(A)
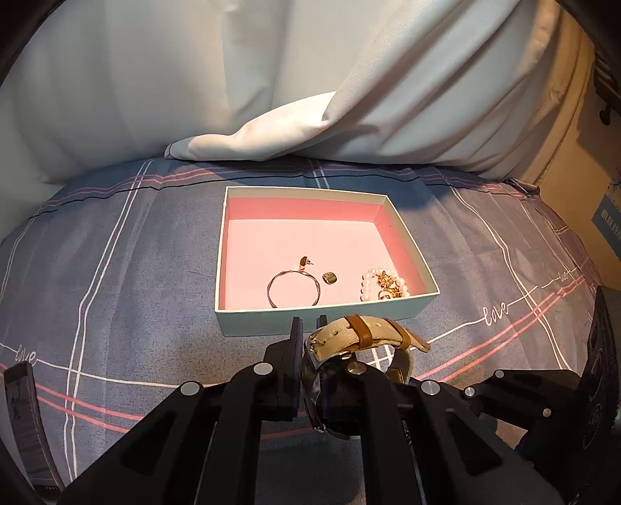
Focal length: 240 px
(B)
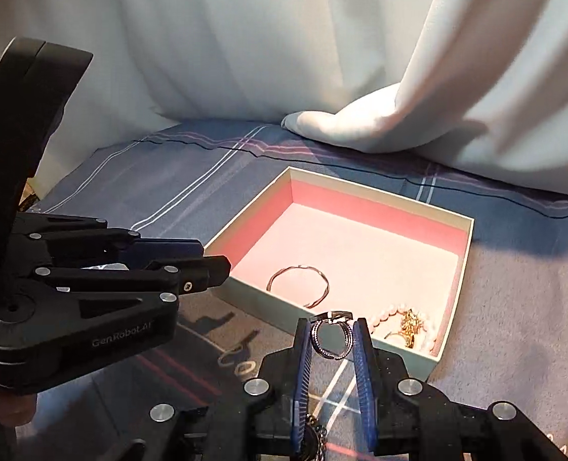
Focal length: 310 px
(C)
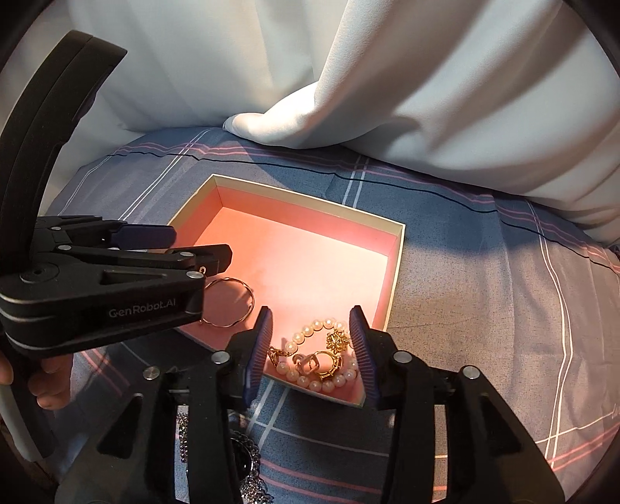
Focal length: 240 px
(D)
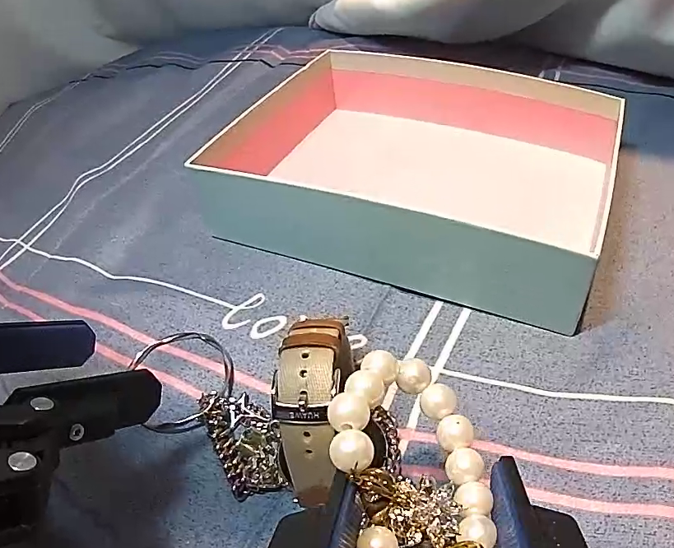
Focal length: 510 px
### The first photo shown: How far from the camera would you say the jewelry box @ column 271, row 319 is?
17.6 cm

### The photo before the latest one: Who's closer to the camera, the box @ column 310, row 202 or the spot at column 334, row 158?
the box @ column 310, row 202

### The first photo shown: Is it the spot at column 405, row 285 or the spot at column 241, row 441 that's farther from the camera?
the spot at column 405, row 285

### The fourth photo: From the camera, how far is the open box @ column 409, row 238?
21.2 cm

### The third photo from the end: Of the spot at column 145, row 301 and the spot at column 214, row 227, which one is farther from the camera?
the spot at column 214, row 227

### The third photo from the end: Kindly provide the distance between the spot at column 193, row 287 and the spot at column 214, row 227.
21.0 cm

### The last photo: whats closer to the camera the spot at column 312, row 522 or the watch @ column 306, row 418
the spot at column 312, row 522

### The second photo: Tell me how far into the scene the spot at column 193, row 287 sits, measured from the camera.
15.8 cm

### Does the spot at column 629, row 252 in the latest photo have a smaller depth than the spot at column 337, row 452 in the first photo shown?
no

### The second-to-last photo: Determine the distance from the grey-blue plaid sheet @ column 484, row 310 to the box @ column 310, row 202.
20.3 cm

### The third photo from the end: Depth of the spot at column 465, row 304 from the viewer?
23.4 cm

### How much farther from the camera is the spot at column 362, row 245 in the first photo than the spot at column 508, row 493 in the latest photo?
20.4 cm

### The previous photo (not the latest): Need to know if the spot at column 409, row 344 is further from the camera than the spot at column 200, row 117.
no

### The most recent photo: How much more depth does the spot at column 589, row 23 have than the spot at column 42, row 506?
24.0 cm

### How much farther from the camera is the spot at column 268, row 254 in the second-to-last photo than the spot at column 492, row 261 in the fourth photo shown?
3.8 cm

